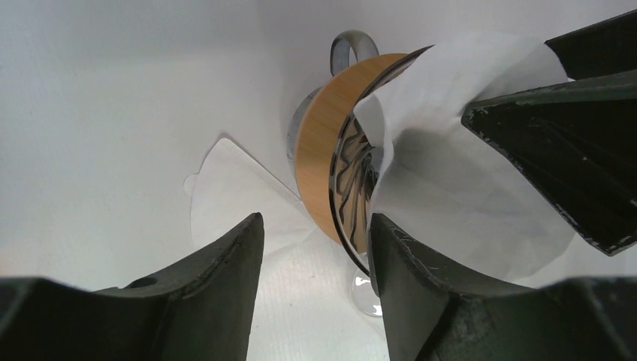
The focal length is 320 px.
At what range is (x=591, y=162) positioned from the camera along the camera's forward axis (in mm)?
117

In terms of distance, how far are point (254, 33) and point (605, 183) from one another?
240 mm

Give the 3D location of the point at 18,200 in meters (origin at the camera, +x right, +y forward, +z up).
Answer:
(-0.228, 0.242, -0.014)

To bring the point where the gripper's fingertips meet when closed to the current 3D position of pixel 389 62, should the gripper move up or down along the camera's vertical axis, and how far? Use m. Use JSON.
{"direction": "up", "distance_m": 0.083}

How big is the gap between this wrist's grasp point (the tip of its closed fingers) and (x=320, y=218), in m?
0.03

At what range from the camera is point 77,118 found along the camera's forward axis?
0.786ft

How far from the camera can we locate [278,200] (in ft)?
0.94

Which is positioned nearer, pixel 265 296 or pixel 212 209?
pixel 212 209

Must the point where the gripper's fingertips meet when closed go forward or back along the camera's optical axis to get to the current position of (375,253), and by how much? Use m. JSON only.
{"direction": "back", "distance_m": 0.018}

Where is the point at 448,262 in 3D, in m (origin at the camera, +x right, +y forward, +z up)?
(0.035, 0.088, -0.022)

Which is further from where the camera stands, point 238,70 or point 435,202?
point 238,70

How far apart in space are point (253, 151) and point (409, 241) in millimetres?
194

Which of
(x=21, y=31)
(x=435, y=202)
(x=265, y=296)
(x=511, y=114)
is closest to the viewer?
(x=511, y=114)

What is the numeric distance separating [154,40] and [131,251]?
0.17 meters

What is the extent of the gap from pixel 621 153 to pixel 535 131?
0.092 ft

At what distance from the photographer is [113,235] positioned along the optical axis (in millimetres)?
262

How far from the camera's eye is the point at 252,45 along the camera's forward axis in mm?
257

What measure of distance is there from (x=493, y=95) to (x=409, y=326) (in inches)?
4.38

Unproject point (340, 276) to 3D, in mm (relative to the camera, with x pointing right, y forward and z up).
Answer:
(20, 318, -93)

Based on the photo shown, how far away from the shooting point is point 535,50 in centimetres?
12.9

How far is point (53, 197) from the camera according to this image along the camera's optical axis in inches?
9.70

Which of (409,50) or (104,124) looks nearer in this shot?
(104,124)

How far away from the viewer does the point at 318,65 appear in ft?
0.89

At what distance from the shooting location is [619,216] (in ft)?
0.38

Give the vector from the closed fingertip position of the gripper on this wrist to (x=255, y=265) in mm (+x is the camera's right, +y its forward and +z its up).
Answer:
(-24, -25, -15)

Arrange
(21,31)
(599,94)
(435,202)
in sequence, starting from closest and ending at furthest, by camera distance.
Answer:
(599,94), (435,202), (21,31)

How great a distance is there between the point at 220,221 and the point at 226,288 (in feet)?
0.66
